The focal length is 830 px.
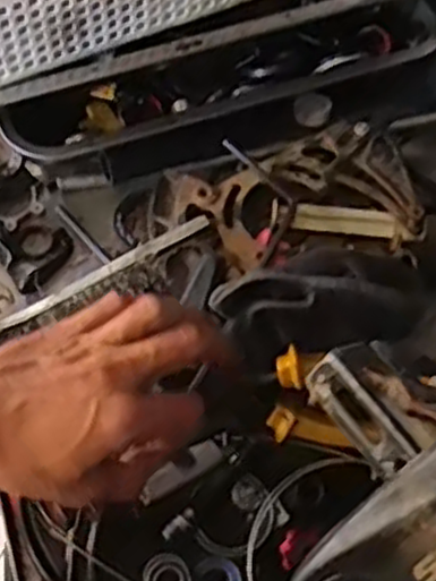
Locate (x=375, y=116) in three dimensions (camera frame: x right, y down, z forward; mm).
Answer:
(111, -124, 603)

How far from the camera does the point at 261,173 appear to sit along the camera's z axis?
0.592 m

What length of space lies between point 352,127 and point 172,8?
0.495 ft

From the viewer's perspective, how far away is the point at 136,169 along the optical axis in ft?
1.965

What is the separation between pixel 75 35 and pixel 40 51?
0.025 m

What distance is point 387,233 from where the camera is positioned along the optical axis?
602 millimetres

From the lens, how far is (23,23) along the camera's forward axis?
1.641 feet

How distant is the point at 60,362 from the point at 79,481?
62 millimetres

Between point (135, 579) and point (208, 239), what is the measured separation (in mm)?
227

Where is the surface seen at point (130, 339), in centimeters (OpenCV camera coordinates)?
(-4.6, 2.5, 43.4)

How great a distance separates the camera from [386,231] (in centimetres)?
60.2

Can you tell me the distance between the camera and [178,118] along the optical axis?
0.597 m

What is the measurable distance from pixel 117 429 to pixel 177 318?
69mm

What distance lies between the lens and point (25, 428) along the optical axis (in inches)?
15.81

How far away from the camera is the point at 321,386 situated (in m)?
0.283

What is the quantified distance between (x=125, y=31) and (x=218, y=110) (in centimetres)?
9.5

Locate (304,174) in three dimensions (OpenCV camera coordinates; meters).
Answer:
(0.060, -0.081, 0.594)

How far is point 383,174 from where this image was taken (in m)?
0.585
